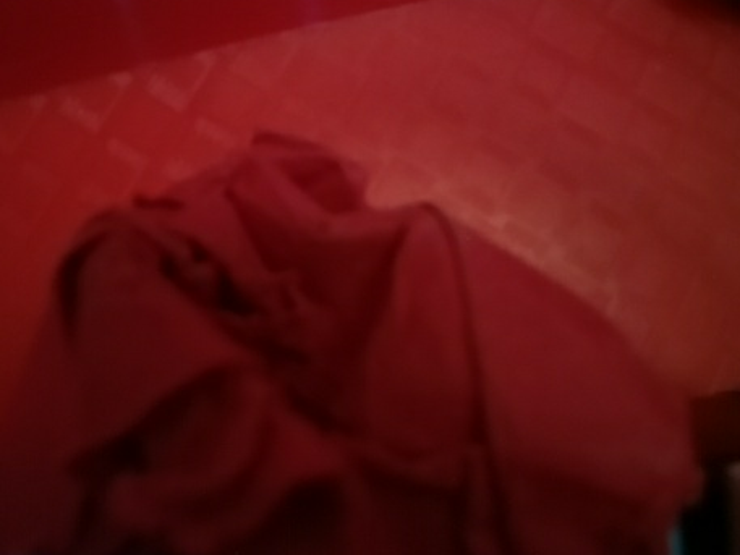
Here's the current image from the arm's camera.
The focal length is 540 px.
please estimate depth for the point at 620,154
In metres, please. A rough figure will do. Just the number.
0.09

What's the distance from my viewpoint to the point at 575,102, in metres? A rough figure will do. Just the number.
0.09

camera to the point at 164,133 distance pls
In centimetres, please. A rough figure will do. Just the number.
8

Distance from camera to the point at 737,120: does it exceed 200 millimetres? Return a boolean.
False

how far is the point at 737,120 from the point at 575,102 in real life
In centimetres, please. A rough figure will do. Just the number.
3

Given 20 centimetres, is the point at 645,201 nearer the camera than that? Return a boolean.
True

